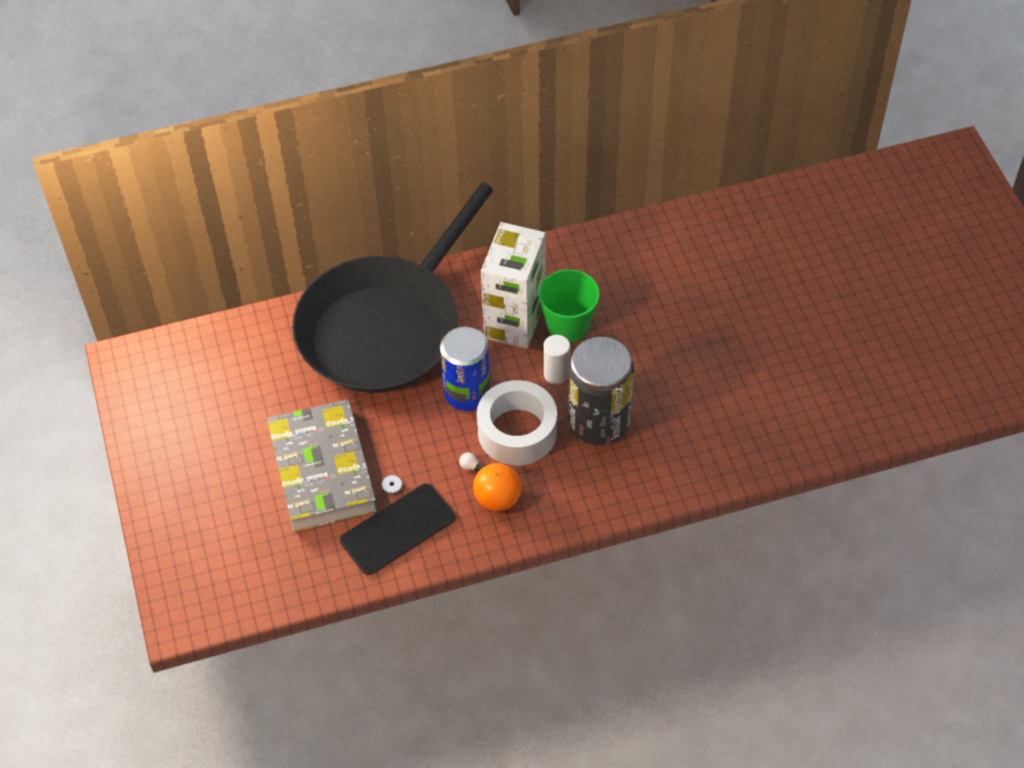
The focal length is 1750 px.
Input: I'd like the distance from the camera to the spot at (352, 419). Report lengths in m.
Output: 2.46 m
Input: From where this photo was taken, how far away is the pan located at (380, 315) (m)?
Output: 2.59 m
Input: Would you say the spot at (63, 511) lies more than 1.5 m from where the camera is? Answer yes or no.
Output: yes
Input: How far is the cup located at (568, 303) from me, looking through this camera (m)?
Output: 2.59 m
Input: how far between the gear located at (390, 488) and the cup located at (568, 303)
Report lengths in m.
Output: 0.40 m
